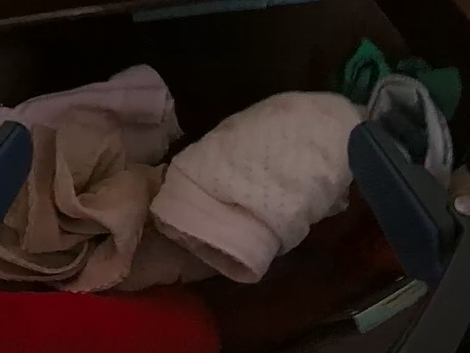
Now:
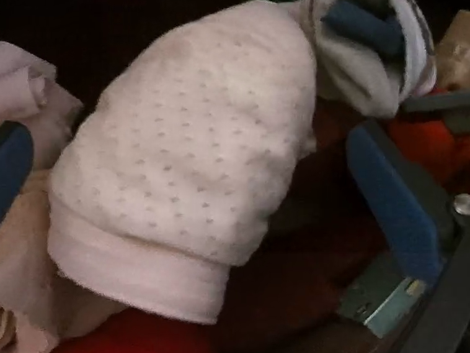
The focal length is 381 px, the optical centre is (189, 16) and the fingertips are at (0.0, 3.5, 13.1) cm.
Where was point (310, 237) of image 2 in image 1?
[320, 275]
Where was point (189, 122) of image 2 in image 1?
[285, 146]
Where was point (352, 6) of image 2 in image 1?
[400, 114]
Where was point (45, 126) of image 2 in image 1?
[155, 135]
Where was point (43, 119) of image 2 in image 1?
[158, 130]
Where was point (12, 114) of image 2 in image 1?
[140, 117]
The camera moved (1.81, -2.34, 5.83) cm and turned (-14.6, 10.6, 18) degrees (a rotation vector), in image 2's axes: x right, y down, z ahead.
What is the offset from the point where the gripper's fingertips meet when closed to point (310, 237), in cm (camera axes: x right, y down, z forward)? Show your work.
In image 1: (320, 275)
Lens distortion: too large to triangulate
Depth ≈ 13.0 cm
Right of the camera ≈ 4.9 cm
Down from the camera ≈ 8.9 cm
From the fingertips = (right, down, depth) - fingertips = (4.9, 8.9, 13.0) - (0.0, 3.5, 13.1) = (4.9, 5.4, -0.1) cm
Between the fingers? no
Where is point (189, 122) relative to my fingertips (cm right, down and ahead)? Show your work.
In image 1: (285, 146)
Lens distortion: significant, but it mostly cancels in the depth
With the camera's turn undone = (285, 146) rotated by (14.6, -10.6, -18) degrees = (229, 21)
Disparity in y = 21 - 122 = -101 px
Pixels from centre = 21 - 16 = 5 px
Depth = (focal length × move down - pixels from centre × move ahead) / disparity = (381 × (-2.34) - 5 × 5.83) / (-101) = (-891.54 - 29.15) / (-101) = -920.69 / (-101) = 9.1 cm
Right of the camera = (x - centre x) × depth / focal length = (189 - 189) × 9.1 / 381 = 0.0 cm
Down from the camera = (y - centre y) × depth / focal length = (122 - 16) × 9.1 / 381 = 2.5 cm
From the fingertips = (right, down, depth) - fingertips = (0.0, 2.5, 9.1) - (0.0, 3.5, 13.1) = (0.0, -1.0, -4.0) cm
Between the fingers? no
